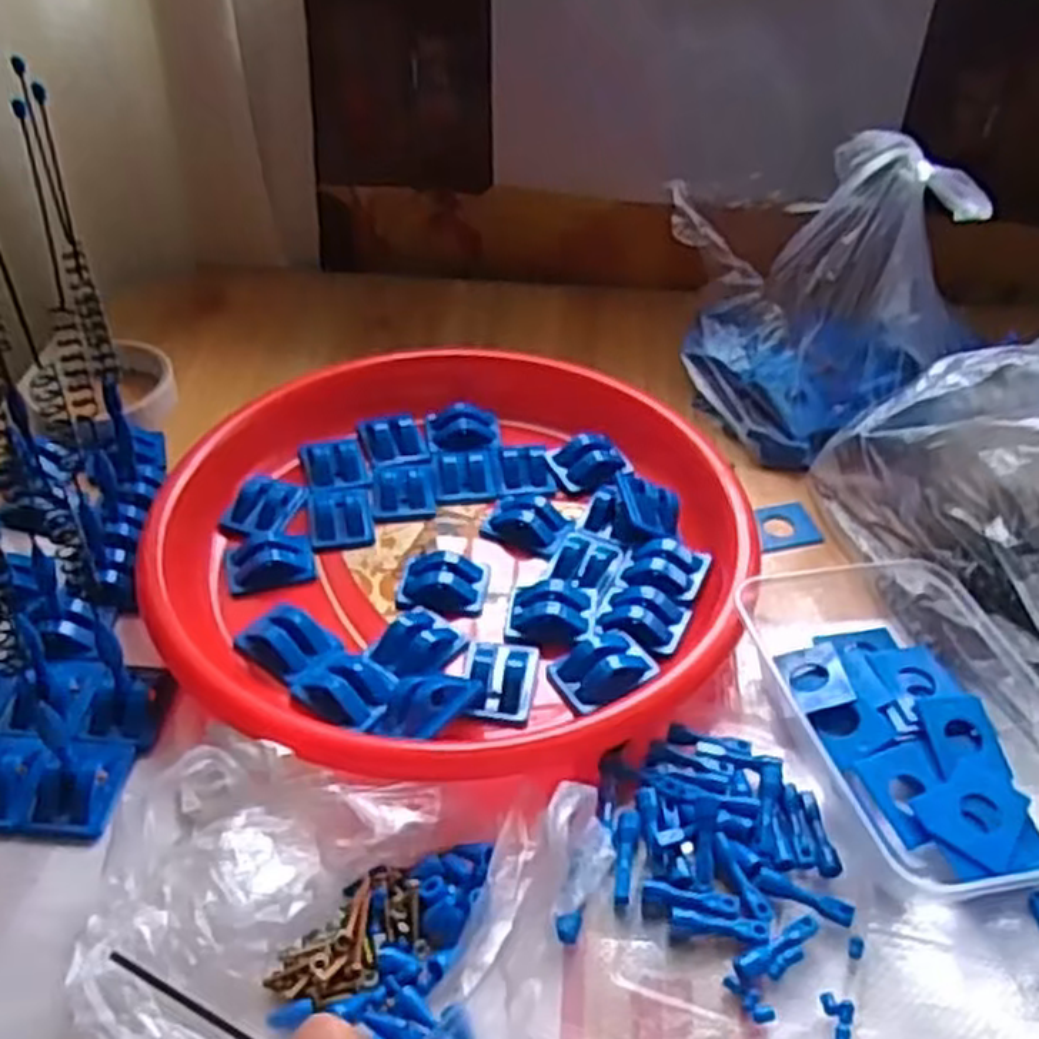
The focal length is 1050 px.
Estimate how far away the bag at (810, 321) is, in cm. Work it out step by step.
Edge pixels: (907, 136), (764, 465)
Real size ≈ 20.8 cm
Size in pixels = sqrt((907 - 764)^2 + (465 - 136)^2) = 359 px
Depth = focal length * real size / size in pixels = 1050 * 20.8 / 359 = 60.8 cm
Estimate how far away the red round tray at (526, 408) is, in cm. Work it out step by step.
Edge pixels: (136, 563), (761, 563)
Real size ≈ 32.1 cm
Size in pixels = 761 - 136 = 625 px
Depth = focal length * real size / size in pixels = 1050 * 32.1 / 625 = 53.9 cm
